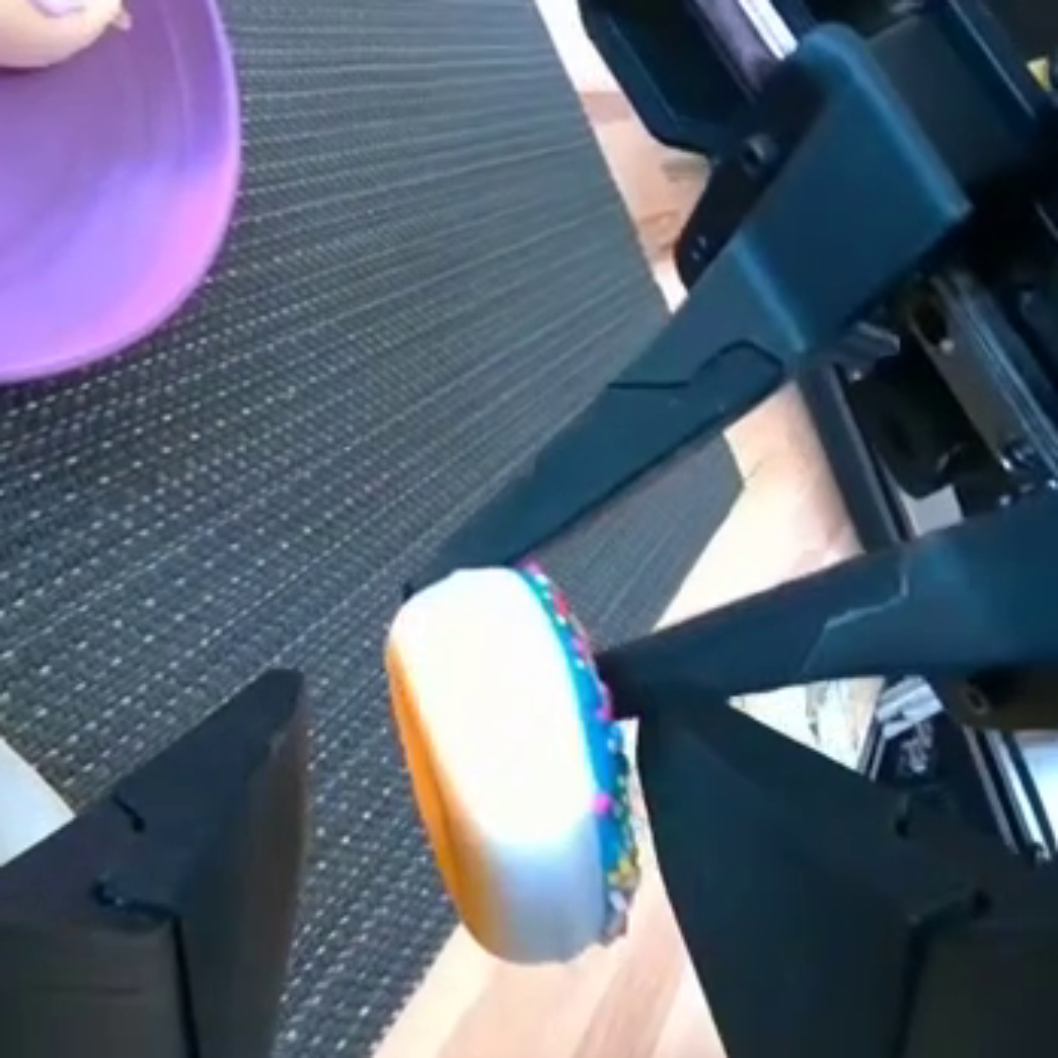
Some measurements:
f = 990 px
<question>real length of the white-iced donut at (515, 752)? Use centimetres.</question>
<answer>~4.2 centimetres</answer>
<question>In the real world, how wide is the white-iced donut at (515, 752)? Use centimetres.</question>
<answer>~2.3 centimetres</answer>
